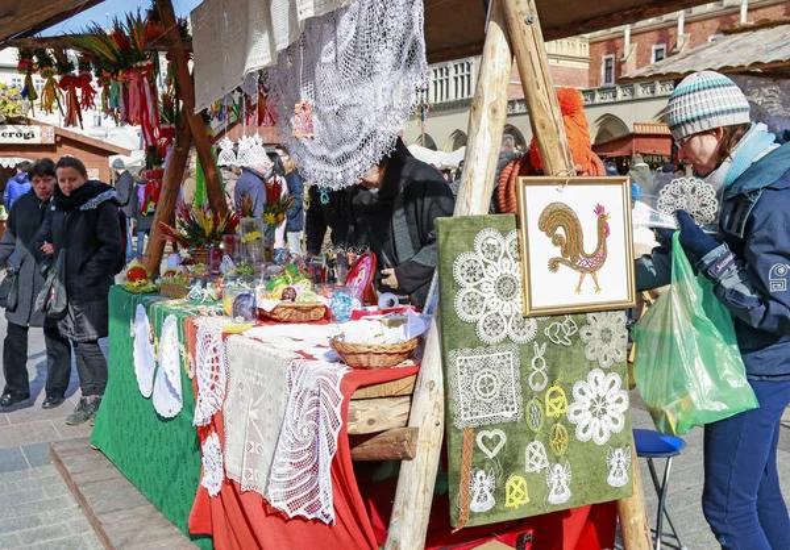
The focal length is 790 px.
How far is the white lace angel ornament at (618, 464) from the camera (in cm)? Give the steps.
Endpoints: (618, 447), (618, 487)
Actual size ≈ 13.6 cm
Apparent size = 487 - 447 = 40 px
Distance from the camera = focal length × actual size / apparent size = 790 × 13.6 / 40 = 268.6 cm
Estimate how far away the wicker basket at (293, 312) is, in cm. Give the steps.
Endpoints: (258, 312), (328, 313)
Actual size ≈ 30.3 cm
Apparent size = √((328 - 258)² + (313 - 312)²) = 70 px
Distance from the camera = focal length × actual size / apparent size = 790 × 30.3 / 70 = 342.0 cm
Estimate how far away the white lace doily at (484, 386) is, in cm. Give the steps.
Endpoints: (480, 347), (480, 426)
Actual size ≈ 24.6 cm
Apparent size = 426 - 347 = 79 px
Distance from the camera = focal length × actual size / apparent size = 790 × 24.6 / 79 = 246.0 cm
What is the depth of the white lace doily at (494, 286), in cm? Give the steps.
Endpoints: (491, 227), (517, 343)
Actual size ≈ 37.4 cm
Apparent size = √((517 - 491)² + (343 - 227)²) = 119 px
Distance from the camera = focal length × actual size / apparent size = 790 × 37.4 / 119 = 248.3 cm
